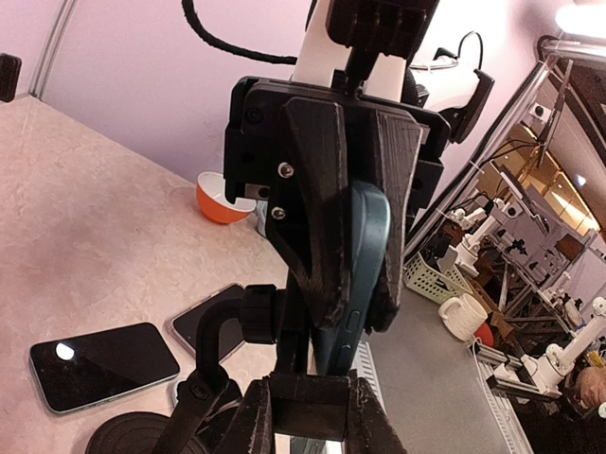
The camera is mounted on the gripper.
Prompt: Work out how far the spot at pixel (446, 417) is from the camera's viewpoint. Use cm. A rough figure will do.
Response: Approx. 48 cm

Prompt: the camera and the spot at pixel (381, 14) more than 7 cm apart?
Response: Yes

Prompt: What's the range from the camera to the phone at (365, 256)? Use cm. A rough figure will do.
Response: Approx. 8 cm

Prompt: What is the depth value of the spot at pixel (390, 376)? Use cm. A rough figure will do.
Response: Approx. 50 cm

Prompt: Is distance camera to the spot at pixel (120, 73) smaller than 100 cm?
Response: Yes

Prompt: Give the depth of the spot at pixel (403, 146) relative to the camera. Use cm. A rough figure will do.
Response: Approx. 11 cm

